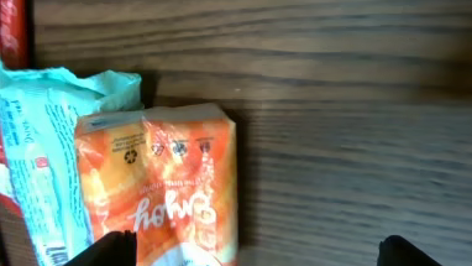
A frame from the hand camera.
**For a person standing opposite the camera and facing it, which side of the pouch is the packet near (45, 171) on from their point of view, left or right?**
Right.

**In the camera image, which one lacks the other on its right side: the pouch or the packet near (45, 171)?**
The pouch.

